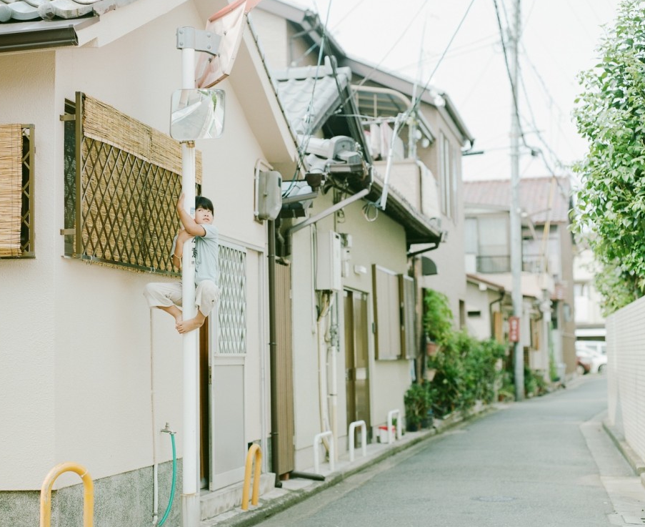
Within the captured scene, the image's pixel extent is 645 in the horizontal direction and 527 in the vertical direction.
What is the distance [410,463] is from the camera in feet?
46.0

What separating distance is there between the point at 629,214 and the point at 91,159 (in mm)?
5703

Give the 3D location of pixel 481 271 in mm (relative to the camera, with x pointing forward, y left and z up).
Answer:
(38155, -6567, -326)

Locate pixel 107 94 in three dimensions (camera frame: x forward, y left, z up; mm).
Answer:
(7325, 1718, 1353)

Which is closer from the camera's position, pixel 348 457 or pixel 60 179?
pixel 60 179

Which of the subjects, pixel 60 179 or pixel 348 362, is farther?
pixel 348 362

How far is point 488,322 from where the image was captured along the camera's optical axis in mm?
32828

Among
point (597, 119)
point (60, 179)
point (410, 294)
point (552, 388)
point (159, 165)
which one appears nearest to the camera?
point (60, 179)

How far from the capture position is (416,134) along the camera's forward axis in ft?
74.2

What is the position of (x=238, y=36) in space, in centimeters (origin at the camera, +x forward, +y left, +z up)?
(753, 69, 186)

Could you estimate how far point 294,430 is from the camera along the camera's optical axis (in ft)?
39.9

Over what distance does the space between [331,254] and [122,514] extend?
6845 mm

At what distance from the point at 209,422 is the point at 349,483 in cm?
343

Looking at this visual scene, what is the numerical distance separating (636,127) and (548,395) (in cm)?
2735

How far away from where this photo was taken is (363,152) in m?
14.7

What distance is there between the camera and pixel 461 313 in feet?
98.3

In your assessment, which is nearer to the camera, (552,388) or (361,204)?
(361,204)

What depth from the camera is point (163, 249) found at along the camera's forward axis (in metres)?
8.13

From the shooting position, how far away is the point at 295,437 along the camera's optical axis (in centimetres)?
1228

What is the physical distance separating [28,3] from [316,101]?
7.53 m

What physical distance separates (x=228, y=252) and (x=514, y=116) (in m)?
21.2

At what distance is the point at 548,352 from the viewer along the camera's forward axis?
44203mm

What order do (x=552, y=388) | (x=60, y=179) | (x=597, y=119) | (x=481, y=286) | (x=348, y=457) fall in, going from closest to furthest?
(x=60, y=179)
(x=597, y=119)
(x=348, y=457)
(x=481, y=286)
(x=552, y=388)
